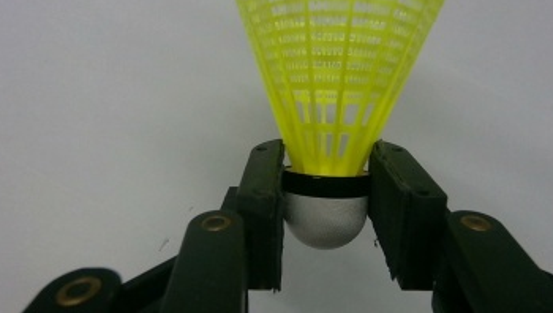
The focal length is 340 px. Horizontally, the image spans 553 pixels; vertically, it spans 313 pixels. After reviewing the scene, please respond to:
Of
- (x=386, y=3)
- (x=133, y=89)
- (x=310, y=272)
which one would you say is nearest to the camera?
(x=386, y=3)

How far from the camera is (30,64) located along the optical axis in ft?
0.594

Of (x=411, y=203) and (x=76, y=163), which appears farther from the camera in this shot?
(x=76, y=163)

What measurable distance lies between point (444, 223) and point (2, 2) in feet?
0.780

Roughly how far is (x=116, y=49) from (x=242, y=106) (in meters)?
0.074

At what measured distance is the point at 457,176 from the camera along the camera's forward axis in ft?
0.533

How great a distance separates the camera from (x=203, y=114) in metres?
0.173

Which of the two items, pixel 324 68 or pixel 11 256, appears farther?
pixel 11 256

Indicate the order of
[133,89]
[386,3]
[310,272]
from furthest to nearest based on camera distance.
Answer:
1. [133,89]
2. [310,272]
3. [386,3]

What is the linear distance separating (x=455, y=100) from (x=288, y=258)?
11.6cm

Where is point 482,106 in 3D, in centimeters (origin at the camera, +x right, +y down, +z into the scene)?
(10.7, -2.6, 17.0)

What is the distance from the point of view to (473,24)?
0.182 meters

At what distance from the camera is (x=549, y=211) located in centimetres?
15.8

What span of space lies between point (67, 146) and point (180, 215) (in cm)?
6.6

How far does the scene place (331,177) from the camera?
0.078 metres

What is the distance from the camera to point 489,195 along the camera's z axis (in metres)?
0.160

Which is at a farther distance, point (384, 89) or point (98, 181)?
point (98, 181)

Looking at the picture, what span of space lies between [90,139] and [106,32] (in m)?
0.059

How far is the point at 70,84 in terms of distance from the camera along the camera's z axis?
178 mm

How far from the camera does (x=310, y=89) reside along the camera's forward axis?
0.223 feet

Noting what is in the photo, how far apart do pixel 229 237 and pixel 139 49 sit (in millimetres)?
151

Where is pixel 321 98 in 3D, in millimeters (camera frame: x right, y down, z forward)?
(9, -12, 68)

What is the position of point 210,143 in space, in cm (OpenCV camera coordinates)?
(-3.1, -0.7, 16.9)
